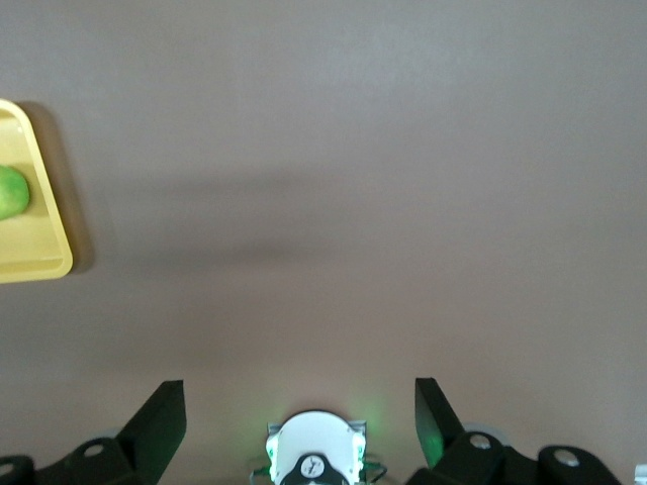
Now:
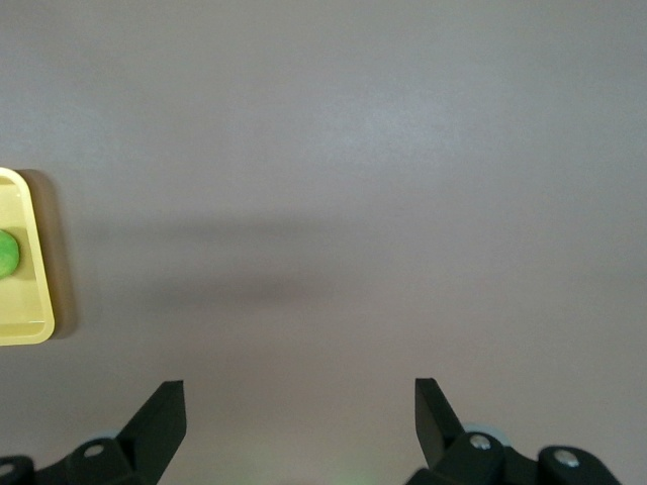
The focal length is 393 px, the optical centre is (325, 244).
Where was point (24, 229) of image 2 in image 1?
[31, 166]
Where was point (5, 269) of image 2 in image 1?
[17, 205]
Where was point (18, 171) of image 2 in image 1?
[18, 103]
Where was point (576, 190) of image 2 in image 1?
[593, 108]
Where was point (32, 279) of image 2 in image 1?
[45, 215]
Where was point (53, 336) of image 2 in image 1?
[71, 272]
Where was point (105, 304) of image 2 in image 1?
[120, 239]
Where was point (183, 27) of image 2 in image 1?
out of view
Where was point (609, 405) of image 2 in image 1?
[610, 323]
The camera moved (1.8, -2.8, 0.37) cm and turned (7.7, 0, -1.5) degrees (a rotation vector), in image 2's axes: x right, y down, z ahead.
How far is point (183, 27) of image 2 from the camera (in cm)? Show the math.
Same point in image 1: out of view, so can't triangulate
Depth by eye ≈ 52.9 cm
